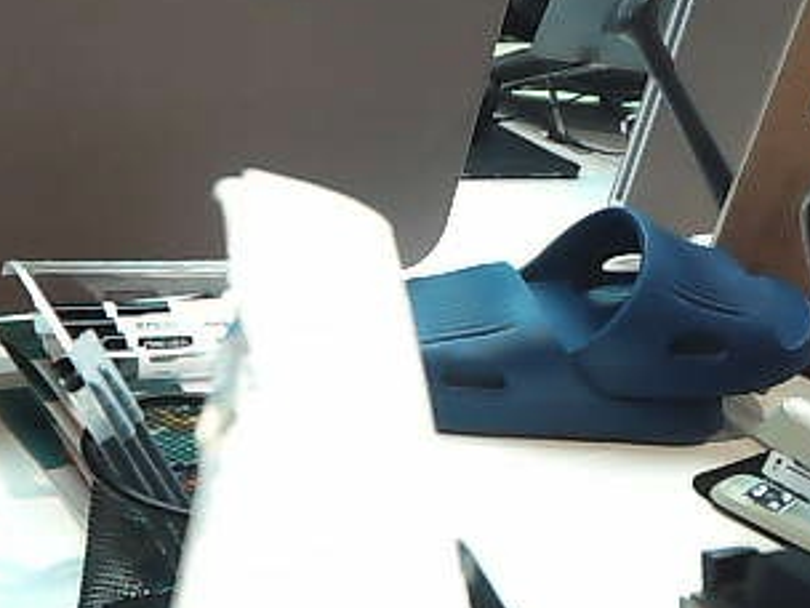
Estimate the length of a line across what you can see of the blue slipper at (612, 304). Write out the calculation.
Actual size ≈ 13.6 cm
Endpoints: (612, 209), (612, 438)
Size in pixels = 438 − 209 = 229 px
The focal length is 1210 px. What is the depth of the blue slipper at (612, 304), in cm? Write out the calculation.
Depth = focal length × actual size ÷ size in pixels = 1210 × 13.6 ÷ 229 = 71.9 cm
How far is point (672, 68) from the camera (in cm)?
81.6
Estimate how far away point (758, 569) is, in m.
0.201
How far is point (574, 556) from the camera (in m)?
0.596
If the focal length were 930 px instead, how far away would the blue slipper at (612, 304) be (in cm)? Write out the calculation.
Depth = focal length × actual size ÷ size in pixels = 930 × 13.6 ÷ 229 = 55.2 cm
